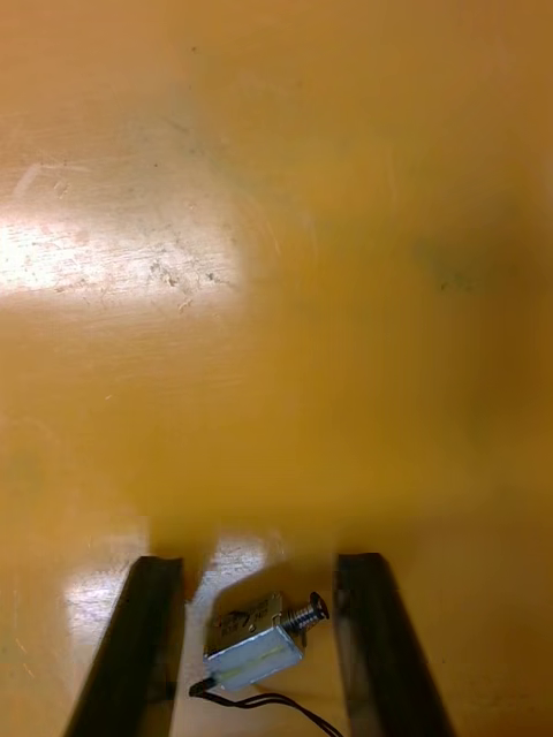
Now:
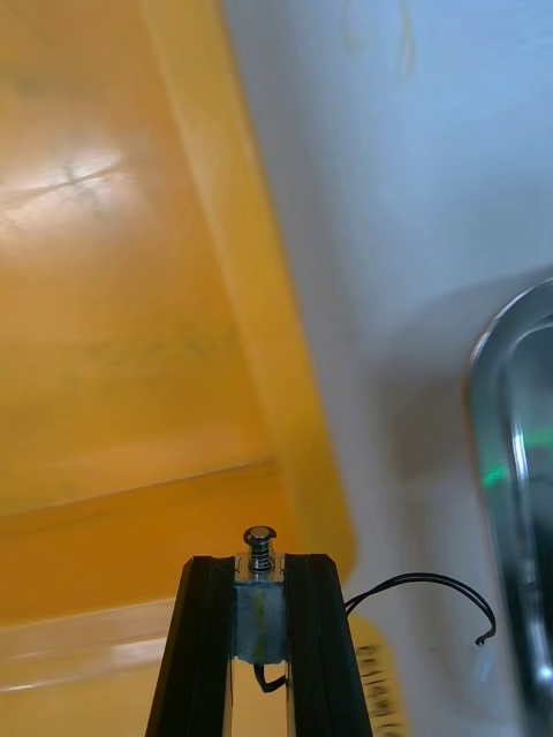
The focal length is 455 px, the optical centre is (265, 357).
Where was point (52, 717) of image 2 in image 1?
out of view
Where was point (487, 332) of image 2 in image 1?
out of view
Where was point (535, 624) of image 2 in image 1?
out of view
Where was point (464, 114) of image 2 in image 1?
out of view
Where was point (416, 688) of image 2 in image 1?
out of view
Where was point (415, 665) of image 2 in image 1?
out of view
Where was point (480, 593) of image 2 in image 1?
out of view
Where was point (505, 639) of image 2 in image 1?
out of view
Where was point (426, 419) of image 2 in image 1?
out of view
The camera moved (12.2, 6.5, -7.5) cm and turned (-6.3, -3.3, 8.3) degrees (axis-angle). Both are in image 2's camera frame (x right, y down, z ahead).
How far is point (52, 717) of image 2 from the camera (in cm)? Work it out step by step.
In image 1: out of view, so can't triangulate
Estimated depth ≈ 26.5 cm
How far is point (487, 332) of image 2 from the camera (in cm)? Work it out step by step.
In image 1: out of view, so can't triangulate
Estimated depth ≈ 18.1 cm
